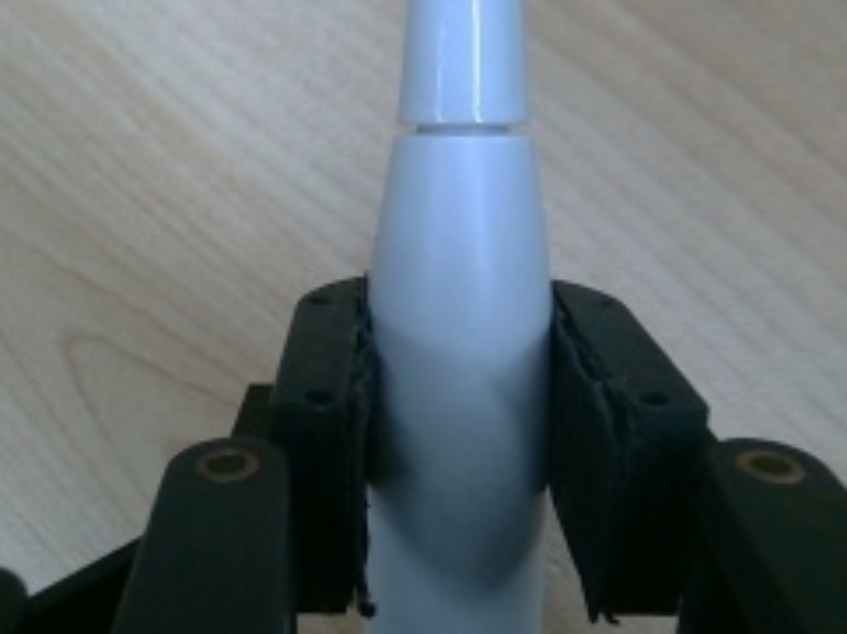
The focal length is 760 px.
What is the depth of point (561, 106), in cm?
14.6
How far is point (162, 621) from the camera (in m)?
0.05
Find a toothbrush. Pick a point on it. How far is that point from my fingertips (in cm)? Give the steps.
Where the fingertips would meet: at (451, 338), depth ≈ 11.2 cm
Toothbrush: at (460, 278), depth ≈ 8.5 cm
Ahead = object depth - fingertip depth = 8.5 - 11.2 = -2.7 cm
Right of the fingertips ≈ -0.1 cm
Down from the fingertips ≈ -0.8 cm
Straight-line distance = √(ahead² + right² + down²) = √((-2.7)² + (-0.1)² + (-0.8)²) = 2.8 cm
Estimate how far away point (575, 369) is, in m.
0.08
